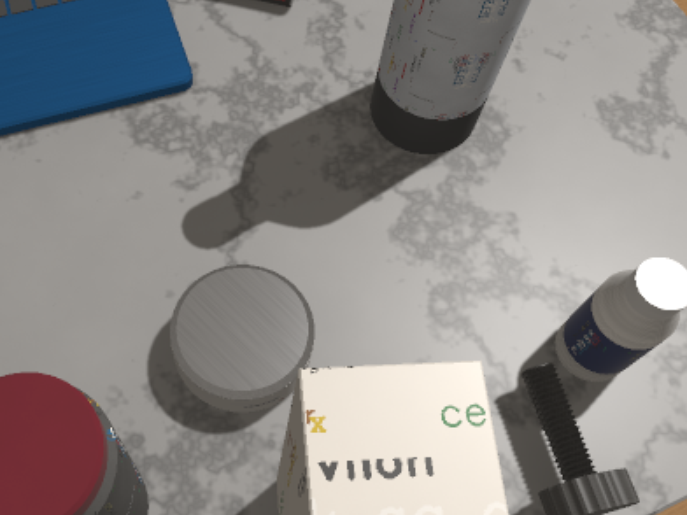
Question: What's the difference between how far the surface at (99, 2) is and how far the surface at (665, 494) is from the camera in cm? Answer in JSON.
Answer: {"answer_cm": 10.4}

Question: Give me the direct distance from the surface at (223, 382) to the bottle at pixel (624, 319). Give it in cm. Answer in JSON.
Answer: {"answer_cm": 21.8}

Question: What's the distance to the bolt at pixel (572, 458) from the camera position in cm? Answer in JSON.
Answer: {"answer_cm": 45.5}

Question: Camera distance of the surface at (263, 421) in cm? Answer in JSON.
Answer: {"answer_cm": 47.4}

Question: Estimate depth: the bottle at pixel (624, 319). Give it in cm. Answer in JSON.
Answer: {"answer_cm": 44.7}

